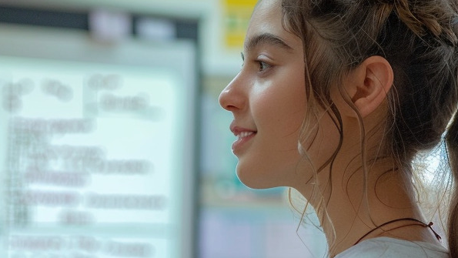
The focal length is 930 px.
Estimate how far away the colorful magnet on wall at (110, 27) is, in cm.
324.6
